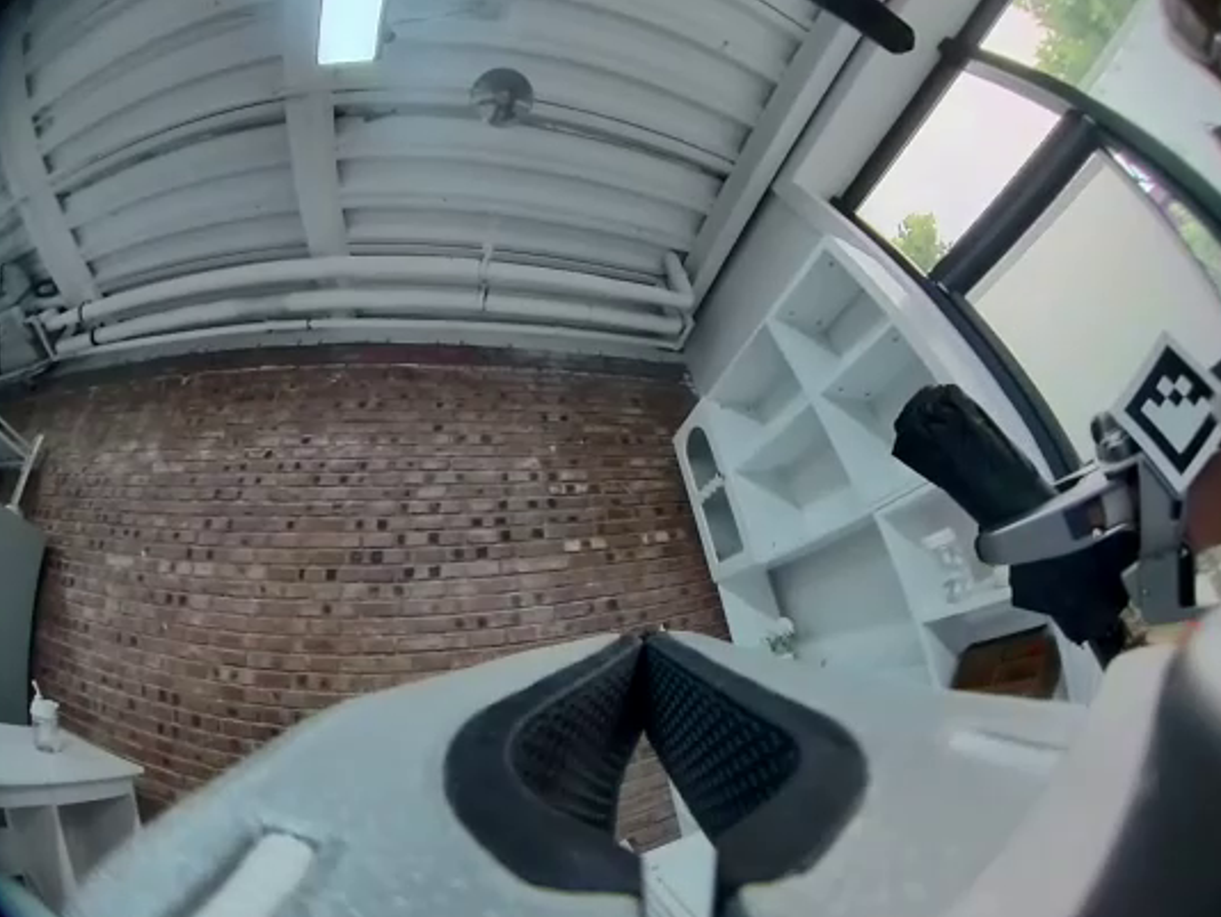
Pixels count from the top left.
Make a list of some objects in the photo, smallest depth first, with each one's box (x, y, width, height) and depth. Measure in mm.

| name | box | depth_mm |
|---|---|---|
| white flower plant | [761, 617, 37, 42] | 999 |
| white shelf unit | [677, 238, 375, 448] | 1150 |

